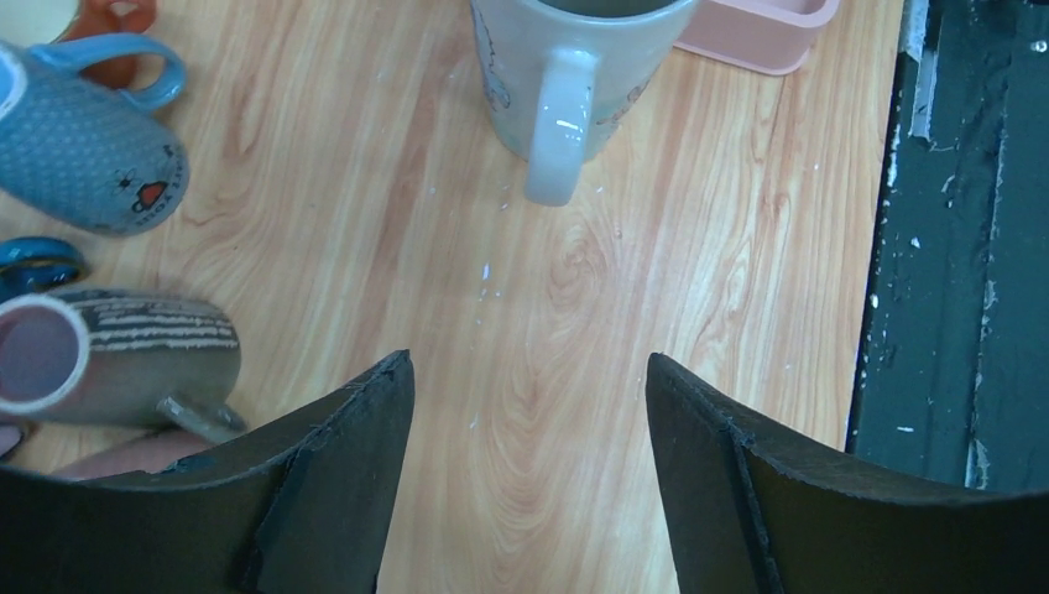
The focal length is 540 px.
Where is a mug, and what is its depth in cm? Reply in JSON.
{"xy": [93, 161], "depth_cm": 23.1}
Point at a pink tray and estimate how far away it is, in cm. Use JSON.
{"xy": [755, 34], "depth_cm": 29.2}
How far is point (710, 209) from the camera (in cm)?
30.3
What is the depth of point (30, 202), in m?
0.235
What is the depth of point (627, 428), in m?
0.283
